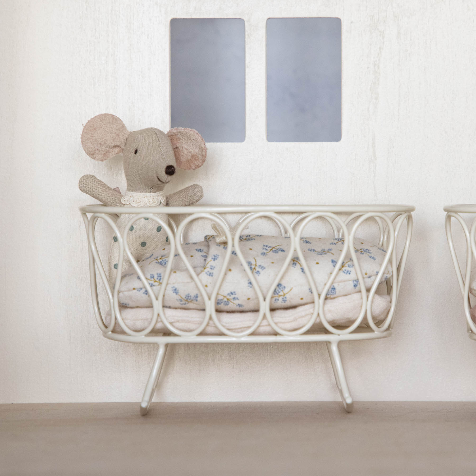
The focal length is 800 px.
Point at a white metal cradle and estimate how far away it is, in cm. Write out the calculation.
Location: (288, 228)
Edges: (90, 286), (402, 268)
Apparent size = √((402 - 90)² + (286 - 268)²) = 313 px
Real size ≈ 11.7 cm
Depth = focal length · real size / apparent size = 800 · 11.7 / 313 = 29.9 cm
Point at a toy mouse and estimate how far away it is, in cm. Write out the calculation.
Location: (142, 176)
Edges: (140, 130), (143, 257)
Apparent size = √((143 - 140)² + (257 - 130)²) = 127 px
Real size ≈ 5.2 cm
Depth = focal length · real size / apparent size = 800 · 5.2 / 127 = 32.8 cm
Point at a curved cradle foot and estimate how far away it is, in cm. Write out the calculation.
Location: (152, 378)
Edges: (141, 414), (164, 343)
Apparent size = √((164 - 141)² + (414 - 343)²) = 75 px
Real size ≈ 3.0 cm
Depth = focal length · real size / apparent size = 800 · 3.0 / 75 = 32.0 cm
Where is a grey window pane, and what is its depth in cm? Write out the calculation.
Location: (209, 76)
Edges: (203, 18), (214, 141)
Apparent size = √((214 - 203)² + (141 - 18)²) = 123 px
Real size ≈ 5.4 cm
Depth = focal length · real size / apparent size = 800 · 5.4 / 123 = 35.1 cm
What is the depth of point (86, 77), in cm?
35.1
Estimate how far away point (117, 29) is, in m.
0.35
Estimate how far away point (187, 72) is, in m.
0.35
